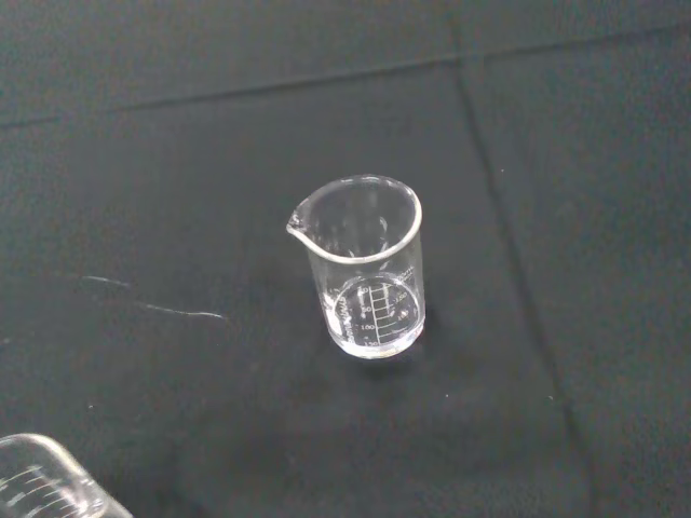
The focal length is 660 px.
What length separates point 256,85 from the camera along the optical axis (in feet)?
2.042

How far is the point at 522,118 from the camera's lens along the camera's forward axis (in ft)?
1.777

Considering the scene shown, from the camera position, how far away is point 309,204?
375 millimetres

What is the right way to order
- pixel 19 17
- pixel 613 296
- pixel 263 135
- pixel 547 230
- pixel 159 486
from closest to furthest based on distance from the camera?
1. pixel 159 486
2. pixel 613 296
3. pixel 547 230
4. pixel 263 135
5. pixel 19 17

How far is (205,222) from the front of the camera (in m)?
0.510

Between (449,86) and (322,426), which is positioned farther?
(449,86)

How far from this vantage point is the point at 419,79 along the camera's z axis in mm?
595

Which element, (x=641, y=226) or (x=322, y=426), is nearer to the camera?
(x=322, y=426)

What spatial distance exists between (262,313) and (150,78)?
33.1cm

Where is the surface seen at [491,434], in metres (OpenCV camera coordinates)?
(0.080, 0.097, 0.367)

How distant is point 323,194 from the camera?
377 mm

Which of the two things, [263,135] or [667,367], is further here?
[263,135]

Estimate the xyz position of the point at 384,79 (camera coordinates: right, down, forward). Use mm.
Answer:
(33, -165, 603)

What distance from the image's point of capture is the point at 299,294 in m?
0.452

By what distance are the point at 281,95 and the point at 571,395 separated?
37.5 cm

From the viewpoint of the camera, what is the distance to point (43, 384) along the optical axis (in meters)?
0.431

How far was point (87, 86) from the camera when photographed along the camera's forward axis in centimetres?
65.8

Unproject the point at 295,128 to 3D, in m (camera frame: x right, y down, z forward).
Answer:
(-0.046, -0.114, 0.571)

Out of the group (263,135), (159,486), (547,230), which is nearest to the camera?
(159,486)

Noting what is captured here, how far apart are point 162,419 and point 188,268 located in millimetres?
121

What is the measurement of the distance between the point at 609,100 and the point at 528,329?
240mm

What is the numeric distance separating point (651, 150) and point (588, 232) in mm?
99

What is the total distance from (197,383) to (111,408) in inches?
2.12
